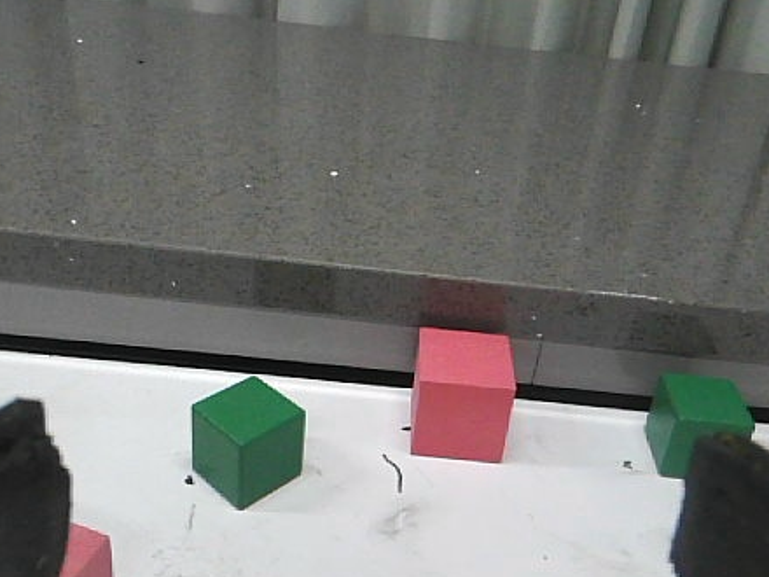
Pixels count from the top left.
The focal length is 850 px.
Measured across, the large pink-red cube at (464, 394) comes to 60 millimeters.
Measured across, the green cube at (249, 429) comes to 72 millimeters.
